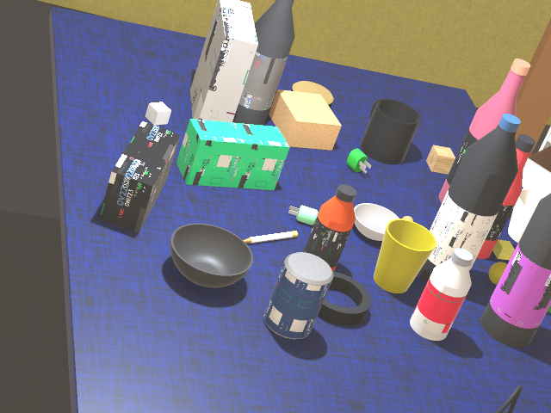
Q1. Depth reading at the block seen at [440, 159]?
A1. 239 cm

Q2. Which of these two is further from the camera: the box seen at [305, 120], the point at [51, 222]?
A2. The point at [51, 222]

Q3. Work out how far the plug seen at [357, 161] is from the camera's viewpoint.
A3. 229 cm

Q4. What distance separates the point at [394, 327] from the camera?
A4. 194 cm

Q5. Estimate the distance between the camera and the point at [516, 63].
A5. 217 cm

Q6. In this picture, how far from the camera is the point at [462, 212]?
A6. 199 cm

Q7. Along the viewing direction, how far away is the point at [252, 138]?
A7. 211 cm

